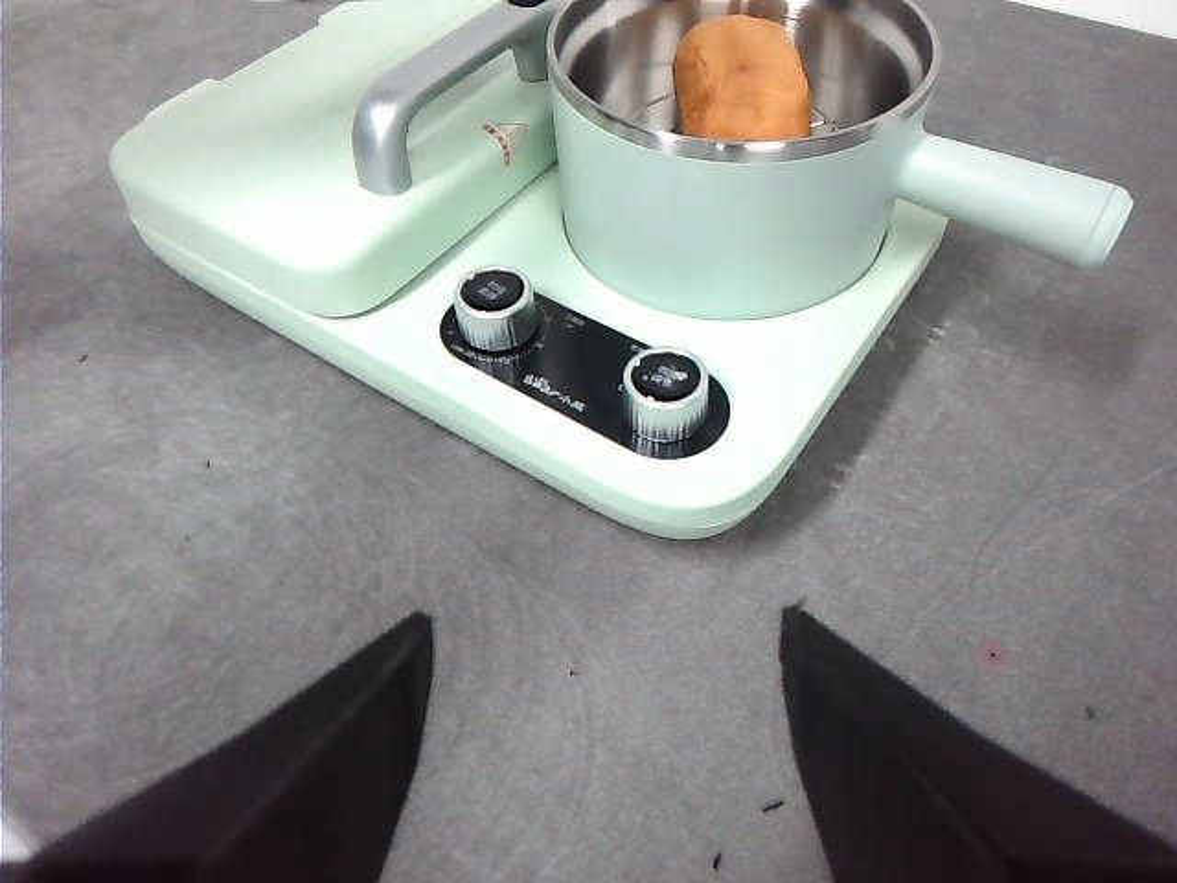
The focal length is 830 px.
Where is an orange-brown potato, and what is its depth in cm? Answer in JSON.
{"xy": [742, 87], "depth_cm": 33.1}
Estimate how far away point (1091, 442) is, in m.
0.381
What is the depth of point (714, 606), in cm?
33.6
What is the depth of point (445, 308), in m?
0.364
